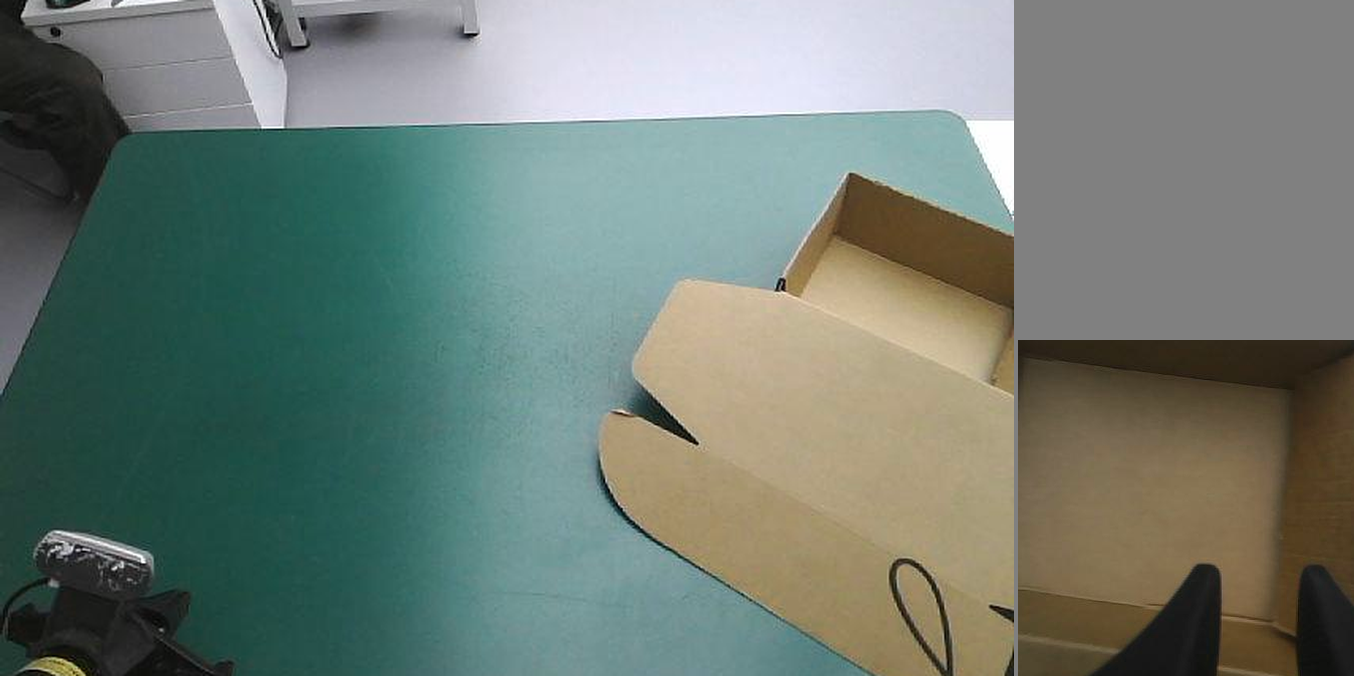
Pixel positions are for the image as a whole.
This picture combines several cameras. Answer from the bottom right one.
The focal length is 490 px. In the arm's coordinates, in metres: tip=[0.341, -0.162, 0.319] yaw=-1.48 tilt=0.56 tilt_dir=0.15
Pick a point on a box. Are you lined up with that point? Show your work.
Box: at (1154, 473)
Spot straight below the gripper: (1265, 581)
Gap right in the image ≈ -0.078 m
Gap up in the image ≈ 0.071 m
Image right, in the arm's axes = (cos(yaw), sin(yaw)) = (cos(-1.48), sin(-1.48)) = (0.091, -0.996)
Image up, in the arm's axes = (-sin(yaw), cos(yaw)) = (0.996, 0.091)
Move = gap right × image right + gap up × image up = -0.078 × (0.091, -0.996) + 0.071 × (0.996, 0.091) = (0.064, 0.084) m
Target = tip + move = (0.341, -0.162) + (0.064, 0.084) = (0.405, -0.078) m
Distance to move = √(0.064² + 0.084²) = 0.106 m
Lined up (within 0.02 m)? 0.106 ≥ 0.02, so no
